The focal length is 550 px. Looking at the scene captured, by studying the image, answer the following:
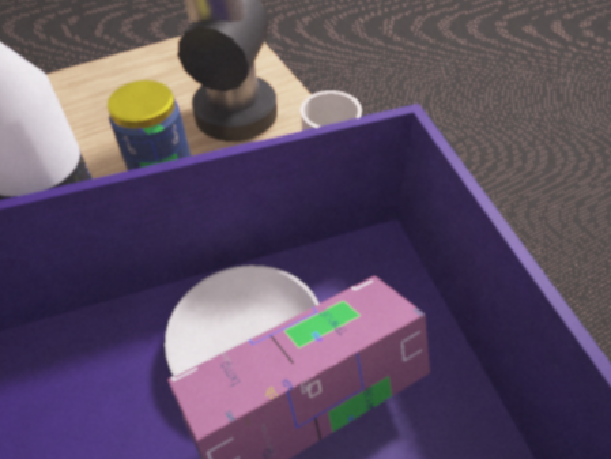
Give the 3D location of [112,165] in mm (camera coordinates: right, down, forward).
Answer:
(-257, -86, 750)

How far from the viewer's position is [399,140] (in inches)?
22.50

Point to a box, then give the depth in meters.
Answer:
(300, 382), 0.419 meters

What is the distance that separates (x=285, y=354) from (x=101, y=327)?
24.5cm

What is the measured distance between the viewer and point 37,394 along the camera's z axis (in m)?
0.551

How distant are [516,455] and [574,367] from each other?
0.145 metres

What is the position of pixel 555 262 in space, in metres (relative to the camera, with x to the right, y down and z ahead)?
(0.659, 0.086, 1.433)

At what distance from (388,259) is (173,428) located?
11.28 inches

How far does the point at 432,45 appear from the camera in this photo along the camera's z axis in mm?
2071

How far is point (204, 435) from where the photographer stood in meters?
0.393

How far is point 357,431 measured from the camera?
1.701 ft

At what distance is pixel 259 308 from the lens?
0.598m

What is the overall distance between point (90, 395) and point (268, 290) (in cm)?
19.7

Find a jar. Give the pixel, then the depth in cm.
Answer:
(147, 124), 60.4 cm

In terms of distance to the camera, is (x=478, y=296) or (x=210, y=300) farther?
(x=210, y=300)

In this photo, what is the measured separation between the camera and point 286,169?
0.550m

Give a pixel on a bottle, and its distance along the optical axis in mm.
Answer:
(0,109), 445 mm

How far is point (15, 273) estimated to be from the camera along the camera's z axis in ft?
1.768
